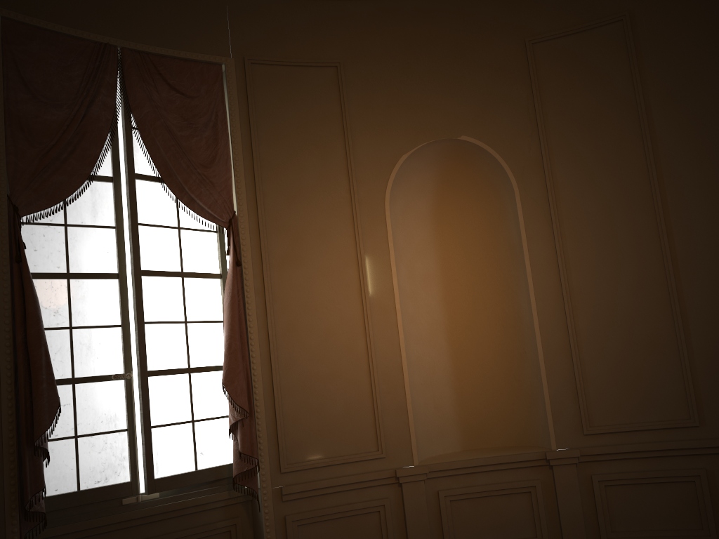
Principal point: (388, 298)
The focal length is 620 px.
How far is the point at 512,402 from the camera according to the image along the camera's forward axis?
15.0 feet

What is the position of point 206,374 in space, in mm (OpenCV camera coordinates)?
(-1182, 494, 4040)

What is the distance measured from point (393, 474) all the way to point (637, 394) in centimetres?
168

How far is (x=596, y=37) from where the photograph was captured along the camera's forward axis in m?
4.35

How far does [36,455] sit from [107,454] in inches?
21.6

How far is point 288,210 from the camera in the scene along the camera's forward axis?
4241mm

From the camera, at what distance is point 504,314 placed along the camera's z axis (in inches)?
183

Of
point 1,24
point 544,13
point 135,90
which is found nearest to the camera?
point 1,24

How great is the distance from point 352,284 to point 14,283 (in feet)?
6.55

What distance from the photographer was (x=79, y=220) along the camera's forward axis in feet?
12.4

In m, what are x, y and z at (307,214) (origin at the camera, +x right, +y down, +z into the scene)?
(-0.56, -0.58, 4.28)

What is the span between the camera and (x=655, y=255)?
411cm

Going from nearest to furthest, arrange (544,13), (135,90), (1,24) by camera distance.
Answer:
(1,24), (135,90), (544,13)

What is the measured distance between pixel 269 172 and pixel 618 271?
2.45 m

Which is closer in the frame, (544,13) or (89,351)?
(89,351)

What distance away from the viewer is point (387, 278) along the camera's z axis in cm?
433

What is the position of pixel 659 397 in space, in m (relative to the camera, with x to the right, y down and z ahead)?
(1.76, 0.64, 4.03)

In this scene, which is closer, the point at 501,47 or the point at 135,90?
the point at 135,90

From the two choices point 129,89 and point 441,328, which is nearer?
point 129,89

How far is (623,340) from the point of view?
4.14m

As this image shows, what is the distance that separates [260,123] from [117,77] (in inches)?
36.2

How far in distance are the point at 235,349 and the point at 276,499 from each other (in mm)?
981

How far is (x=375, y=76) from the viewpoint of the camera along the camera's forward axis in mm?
4522
